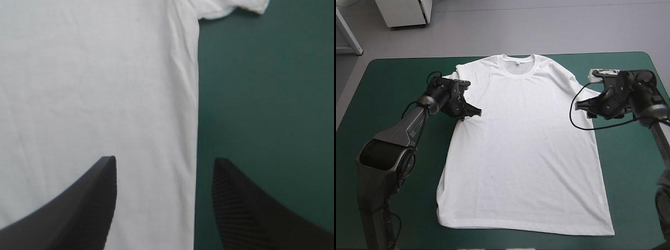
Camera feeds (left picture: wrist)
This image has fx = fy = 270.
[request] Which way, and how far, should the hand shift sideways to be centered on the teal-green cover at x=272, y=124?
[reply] That's 3.8 in to the right.
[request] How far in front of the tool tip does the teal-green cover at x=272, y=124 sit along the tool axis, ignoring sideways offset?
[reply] Approximately 4.7 in.
